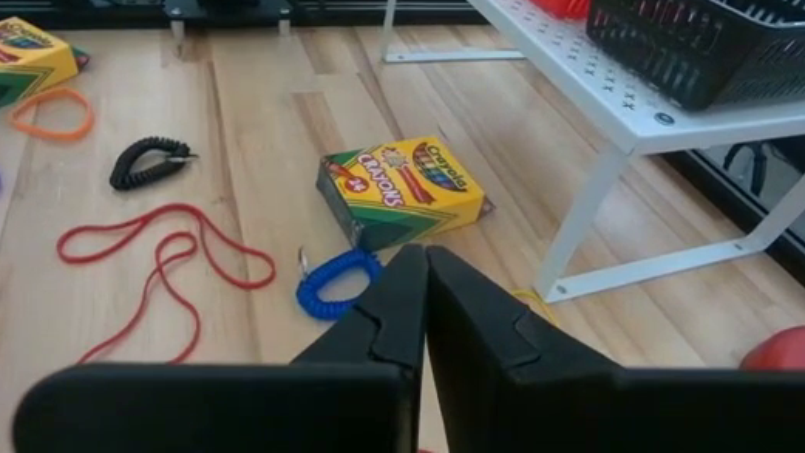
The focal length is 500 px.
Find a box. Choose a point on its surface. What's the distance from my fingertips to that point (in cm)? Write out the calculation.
Where the fingertips would meet: at (434, 266), depth ≈ 10.9 cm
Box: at (404, 195), depth ≈ 33.6 cm
Forward = object depth - fingertip depth = 33.6 - 10.9 = 22.7 cm
Right of the fingertips ≈ 0.2 cm
Down from the fingertips ≈ -0.9 cm
Distance = sqrt(forward^2 + right^2 + down^2) = sqrt(22.7^2 + 0.2^2 + (-0.9)^2) = 22.7 cm
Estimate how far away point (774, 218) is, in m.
0.377
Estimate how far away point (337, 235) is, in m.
0.338
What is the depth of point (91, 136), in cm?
37.3
